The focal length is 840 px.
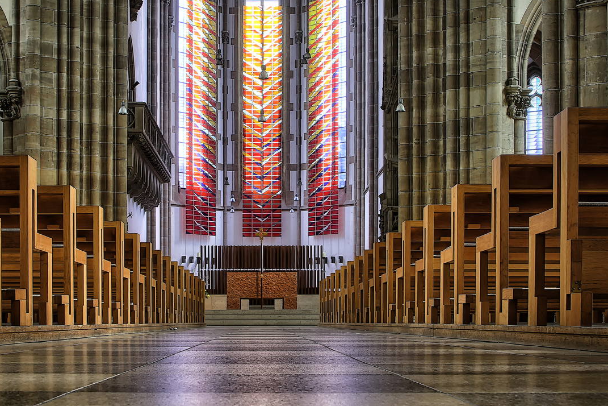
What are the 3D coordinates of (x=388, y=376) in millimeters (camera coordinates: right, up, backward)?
(206, -424, -2110)

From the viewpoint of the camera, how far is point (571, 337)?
12.2 ft

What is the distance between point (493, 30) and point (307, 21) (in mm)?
18352

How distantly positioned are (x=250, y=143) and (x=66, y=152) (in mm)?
18379

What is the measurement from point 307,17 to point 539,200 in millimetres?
27190

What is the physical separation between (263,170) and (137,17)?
477 inches

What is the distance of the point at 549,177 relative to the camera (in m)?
5.52

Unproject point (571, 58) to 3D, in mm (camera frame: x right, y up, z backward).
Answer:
(3092, 1675, -9903)

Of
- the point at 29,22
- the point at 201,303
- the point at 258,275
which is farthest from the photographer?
the point at 258,275

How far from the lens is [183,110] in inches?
1181

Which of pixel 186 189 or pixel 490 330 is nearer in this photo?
pixel 490 330

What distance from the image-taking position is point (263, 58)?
105 feet

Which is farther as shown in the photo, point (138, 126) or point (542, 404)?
point (138, 126)

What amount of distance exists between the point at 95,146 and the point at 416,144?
606 cm

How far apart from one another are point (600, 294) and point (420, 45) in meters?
12.2

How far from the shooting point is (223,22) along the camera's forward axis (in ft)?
105

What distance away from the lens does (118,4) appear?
15.5 metres

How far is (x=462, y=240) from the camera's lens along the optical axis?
609 cm

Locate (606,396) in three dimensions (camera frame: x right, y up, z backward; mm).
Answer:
(549, -350, -1592)

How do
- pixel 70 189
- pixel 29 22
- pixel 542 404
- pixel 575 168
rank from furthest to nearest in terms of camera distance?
pixel 29 22 → pixel 70 189 → pixel 575 168 → pixel 542 404

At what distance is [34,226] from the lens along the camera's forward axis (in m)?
5.40

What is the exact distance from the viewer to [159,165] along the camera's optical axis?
2123 cm
